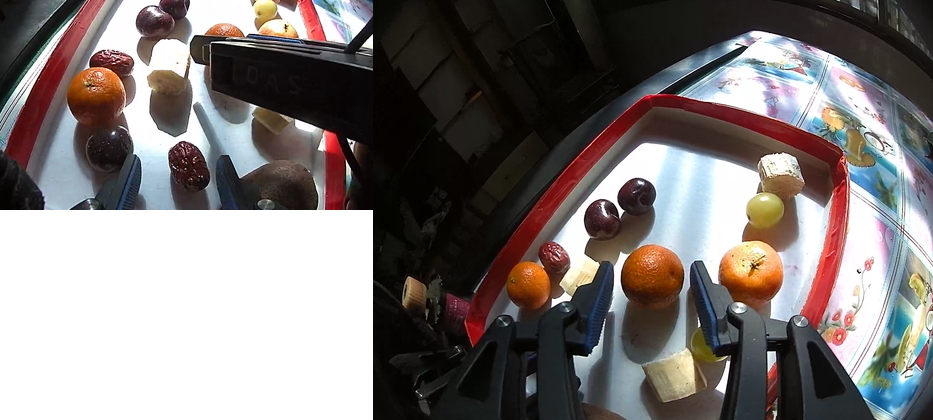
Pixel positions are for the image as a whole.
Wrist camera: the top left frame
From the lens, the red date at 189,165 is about 12 centimeters away.
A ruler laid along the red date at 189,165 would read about 3 centimeters.
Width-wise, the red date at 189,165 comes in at 2 centimeters.
